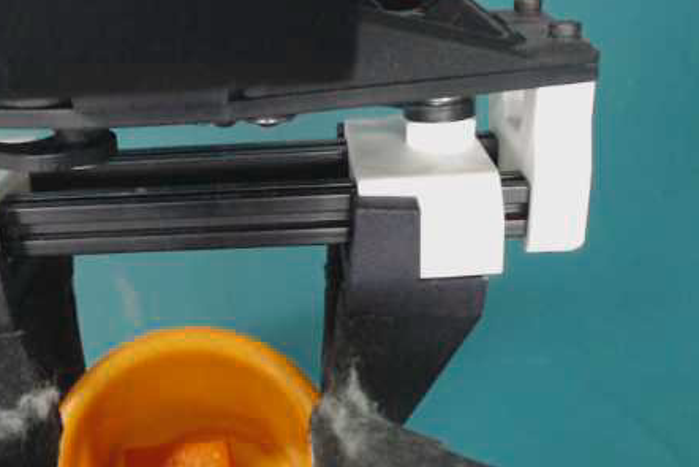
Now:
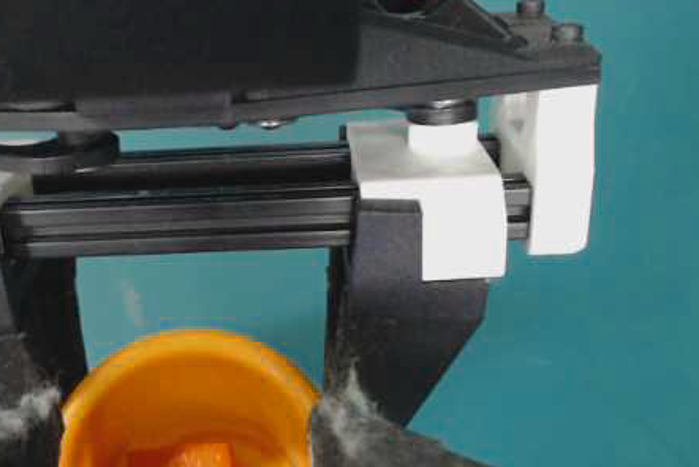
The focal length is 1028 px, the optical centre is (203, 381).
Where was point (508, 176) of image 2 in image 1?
[506, 173]
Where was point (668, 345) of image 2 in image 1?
[667, 344]
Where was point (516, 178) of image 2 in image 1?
[514, 175]
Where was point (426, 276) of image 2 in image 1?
[424, 273]
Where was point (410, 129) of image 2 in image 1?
[408, 126]
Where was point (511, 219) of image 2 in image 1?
[509, 216]
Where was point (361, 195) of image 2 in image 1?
[359, 192]
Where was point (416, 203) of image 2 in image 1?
[414, 200]
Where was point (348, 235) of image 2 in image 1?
[346, 232]
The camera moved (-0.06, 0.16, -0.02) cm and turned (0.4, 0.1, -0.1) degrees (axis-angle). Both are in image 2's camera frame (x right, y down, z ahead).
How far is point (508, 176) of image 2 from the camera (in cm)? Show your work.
In image 1: (506, 173)
Lens distortion: small
Without the rotation = (506, 173) rotated by (-0.4, -0.1, 0.1) degrees = (504, 181)
Disparity in y = 181 - 176 = 5 px, too small to triangulate
Depth by eye ≈ 14.9 cm
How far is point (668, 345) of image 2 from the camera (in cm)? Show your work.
In image 1: (667, 344)
Lens distortion: small
Without the rotation = (667, 344) rotated by (-0.4, -0.1, 0.1) degrees = (665, 352)
Disparity in y = 352 - 345 = 7 px, too small to triangulate
Depth by eye ≈ 28.8 cm
